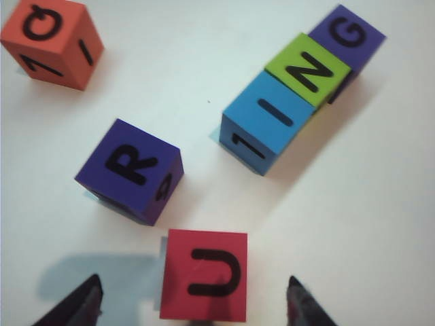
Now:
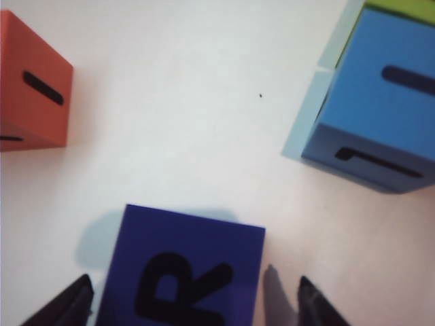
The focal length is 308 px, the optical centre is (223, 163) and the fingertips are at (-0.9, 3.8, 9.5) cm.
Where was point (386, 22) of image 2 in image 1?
[270, 80]
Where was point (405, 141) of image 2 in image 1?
[256, 133]
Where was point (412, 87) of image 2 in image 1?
[268, 112]
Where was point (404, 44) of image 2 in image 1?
[273, 92]
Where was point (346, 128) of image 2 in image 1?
[233, 119]
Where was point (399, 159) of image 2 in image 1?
[254, 144]
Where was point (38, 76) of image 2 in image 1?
[85, 45]
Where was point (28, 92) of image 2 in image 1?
[78, 51]
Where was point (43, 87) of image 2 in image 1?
[86, 52]
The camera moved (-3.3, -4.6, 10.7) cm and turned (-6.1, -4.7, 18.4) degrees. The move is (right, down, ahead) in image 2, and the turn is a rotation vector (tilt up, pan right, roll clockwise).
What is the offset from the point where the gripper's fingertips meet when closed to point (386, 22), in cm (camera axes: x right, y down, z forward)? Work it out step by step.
In image 1: (270, 80)
Lens distortion: small
With the camera's turn undone = (270, 80) rotated by (6.1, 4.7, -18.4) degrees = (262, 27)
Parallax in x = 262 - 386 = -124 px
Pixels from centre = 262 - 223 = 39 px
Depth = (focal length × move right - pixels from centre × move ahead) / parallax = (308 × (-3.3) - 39 × 10.7) / (-124) = (-1016.4 - 417.3) / (-124) = -1433.7 / (-124) = 11.6 cm
Right of the camera = (x - centre x) × depth / focal length = (386 - 223) × 11.6 / 308 = 6.1 cm
Down from the camera = (y - centre y) × depth / focal length = (22 - 163) × 11.6 / 308 = -5.3 cm
From the fingertips = (right, down, depth) - fingertips = (6.1, -5.3, 11.6) - (-0.9, 3.8, 9.5) = (7.0, -9.1, 2.1) cm
Between the fingers? no
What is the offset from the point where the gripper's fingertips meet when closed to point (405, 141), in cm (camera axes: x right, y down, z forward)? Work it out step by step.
In image 1: (256, 133)
Lens distortion: small
With the camera's turn undone = (256, 133) rotated by (6.1, 4.7, -18.4) degrees = (265, 86)
Parallax in x = 265 - 405 = -140 px
Pixels from centre = 265 - 223 = 42 px
Depth = (focal length × move right - pixels from centre × move ahead) / parallax = (308 × (-3.3) - 42 × 10.7) / (-140) = (-1016.4 - 449.4) / (-140) = -1465.8 / (-140) = 10.5 cm
Right of the camera = (x - centre x) × depth / focal length = (405 - 223) × 10.5 / 308 = 6.2 cm
Down from the camera = (y - centre y) × depth / focal length = (141 - 163) × 10.5 / 308 = -0.8 cm
From the fingertips = (right, down, depth) - fingertips = (6.2, -0.8, 10.5) - (-0.9, 3.8, 9.5) = (7.1, -4.6, 1.0) cm
Between the fingers? no
